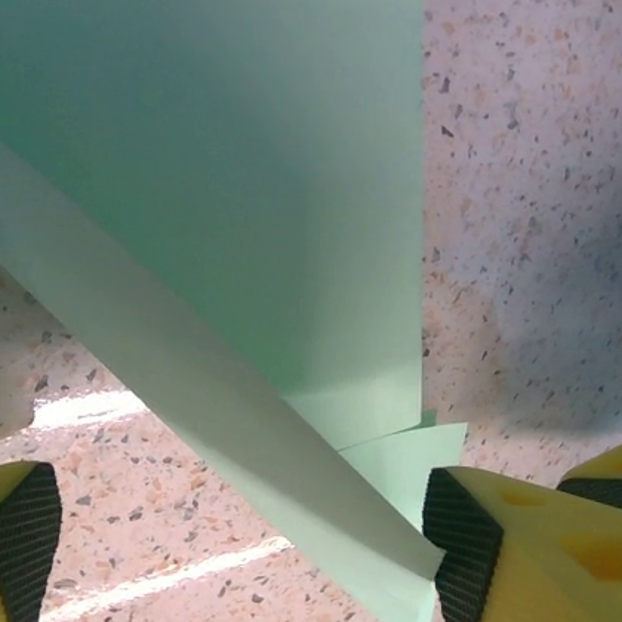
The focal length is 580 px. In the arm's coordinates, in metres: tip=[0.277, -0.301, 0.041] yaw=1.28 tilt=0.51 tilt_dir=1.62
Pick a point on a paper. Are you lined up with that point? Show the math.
Paper: pixel (179, 145)
Spot straight below the gripper: (185, 420)
Error right in the picture ≈ 0.001 m
Error up in the picture ≈ 0.052 m
Picture right, in the arm's axes = (cos(yaw), sin(yaw)) = (cos(1.28), sin(1.28)) = (0.287, 0.958)
Picture up, in the arm's axes = (-sin(yaw), cos(yaw)) = (-0.958, 0.287)
Move = error right × picture right + error up × picture up = 0.001 × (0.287, 0.958) + 0.052 × (-0.958, 0.287) = (-0.050, 0.016) m
New position = tip + move = (0.277, -0.301) + (-0.050, 0.016) = (0.227, -0.285) m
Length of the move = √((-0.050)² + 0.016²) = 0.052 m
Lined up (within 0.02 m)? 0.052 ≥ 0.02, so no
